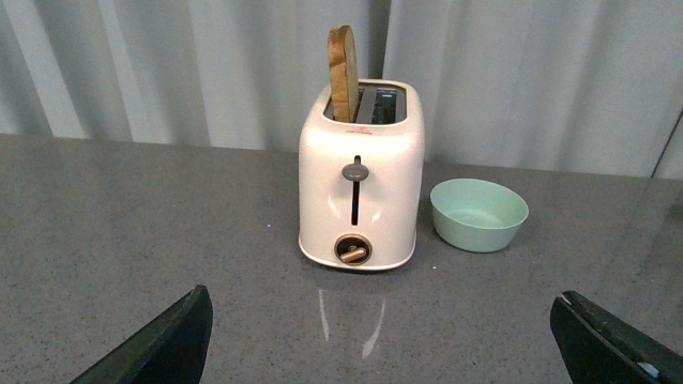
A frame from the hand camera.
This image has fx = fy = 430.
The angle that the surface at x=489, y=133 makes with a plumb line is 7 deg.
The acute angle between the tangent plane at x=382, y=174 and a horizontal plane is 86 deg.
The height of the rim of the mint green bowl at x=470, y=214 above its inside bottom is 4.2 centimeters.
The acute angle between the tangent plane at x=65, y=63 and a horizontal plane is 86 deg.
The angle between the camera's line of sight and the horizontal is 28 deg.
